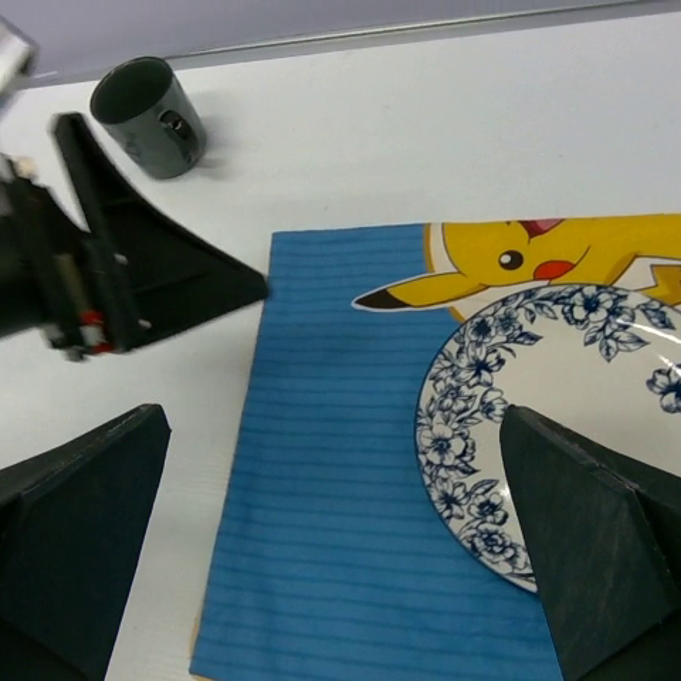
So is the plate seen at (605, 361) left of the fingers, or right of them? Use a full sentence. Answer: Relative to the end effector, the plate seen at (605, 361) falls on the right.
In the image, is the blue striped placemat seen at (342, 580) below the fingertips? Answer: Yes.
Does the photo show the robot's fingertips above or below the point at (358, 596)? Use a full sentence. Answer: The robot's fingertips appear above the point at (358, 596) in the photo.
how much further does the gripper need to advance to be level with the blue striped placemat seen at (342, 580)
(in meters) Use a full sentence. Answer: Ignoring sideways offset, the blue striped placemat seen at (342, 580) is ahead of the fingertips along the tool axis by 0.04 m.
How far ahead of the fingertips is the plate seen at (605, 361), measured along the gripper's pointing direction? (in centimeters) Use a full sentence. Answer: Projected onto the approach axis, the distance from the fingertips to the plate seen at (605, 361) comes to 16 cm.
